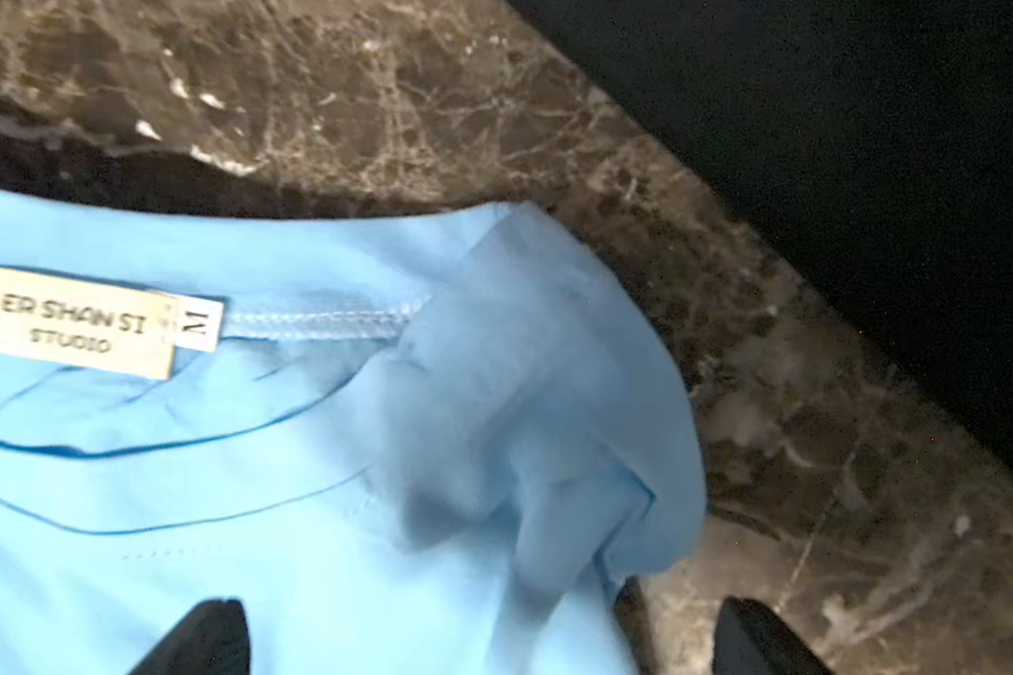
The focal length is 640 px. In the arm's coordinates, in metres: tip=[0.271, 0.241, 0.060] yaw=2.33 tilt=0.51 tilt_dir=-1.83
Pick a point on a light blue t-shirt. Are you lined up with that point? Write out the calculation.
Light blue t-shirt: pixel (419, 463)
Spot straight below the gripper: (517, 532)
Gap right in the image ≈ -0.018 m
Gap up in the image ≈ 0.012 m
Image right, in the arm's axes = (cos(yaw), sin(yaw)) = (cos(2.33), sin(2.33)) = (-0.688, 0.725)
Image up, in the arm's axes = (-sin(yaw), cos(yaw)) = (-0.725, -0.688)
Move = gap right × image right + gap up × image up = -0.018 × (-0.688, 0.725) + 0.012 × (-0.725, -0.688) = (0.004, -0.021) m
Goal = tip + move = (0.271, 0.241) + (0.004, -0.021) = (0.275, 0.220) m
Length of the move = √(0.004² + (-0.021)²) = 0.021 m
Lined up (within 0.02 m)? 0.021 ≥ 0.02, so no
